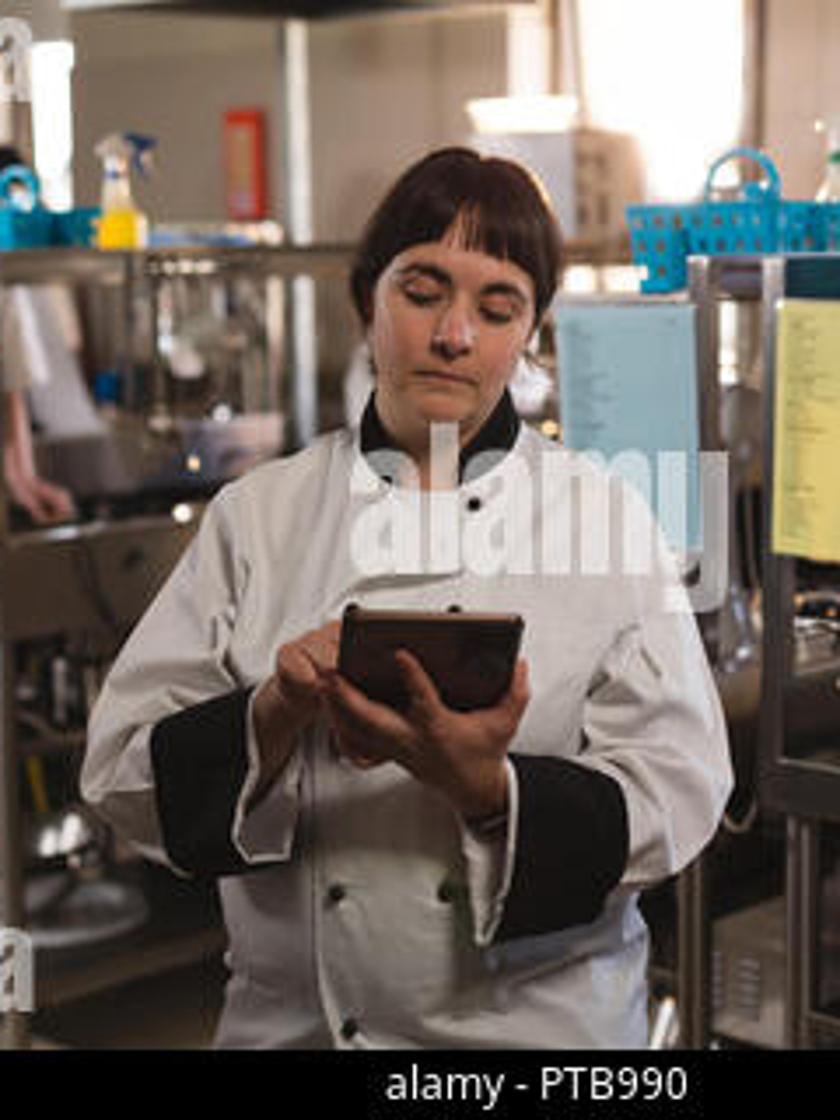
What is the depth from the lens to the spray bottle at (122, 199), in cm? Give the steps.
Edges: (125, 132), (124, 250)
True span across the line of sight ≈ 21.1 cm
Span in the image = √((125 − 124)² + (250 − 132)²) = 118 px
Focal length ≈ 1970 px
Distance = focal length × true span / span in the image = 1970 × 21.1 / 118 = 352.3 cm
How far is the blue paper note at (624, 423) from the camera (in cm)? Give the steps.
Edges: (670, 297), (678, 552)
True span across the line of sight ≈ 31.1 cm
Span in the image = √((678 − 670)² + (552 − 297)²) = 255 px
Distance = focal length × true span / span in the image = 1970 × 31.1 / 255 = 240.3 cm
